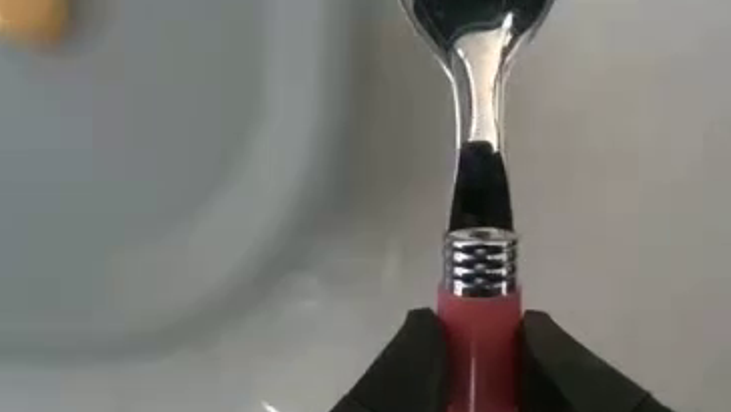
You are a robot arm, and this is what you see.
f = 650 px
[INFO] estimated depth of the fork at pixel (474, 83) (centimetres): 10.3
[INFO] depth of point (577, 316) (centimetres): 19.2
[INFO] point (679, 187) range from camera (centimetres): 18.5
